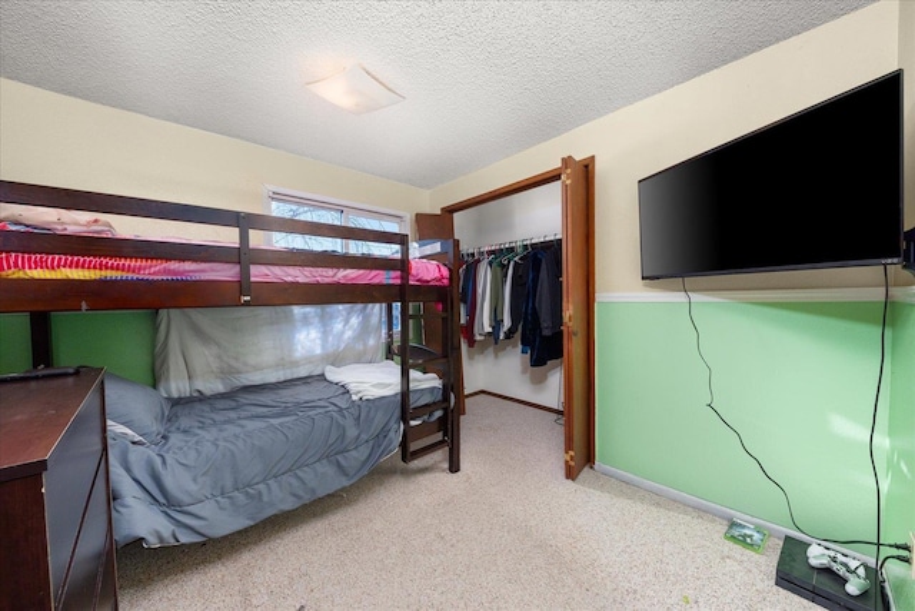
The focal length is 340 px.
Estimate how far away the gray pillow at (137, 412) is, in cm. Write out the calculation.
Opposite edges: (106, 373), (158, 442)
Physical size ~ 35.6 cm
Size in the image = sqrt((158 - 106)**2 + (442 - 373)**2) = 86 px
Depth = focal length * physical size / size in the image = 340 * 35.6 / 86 = 140.7 cm
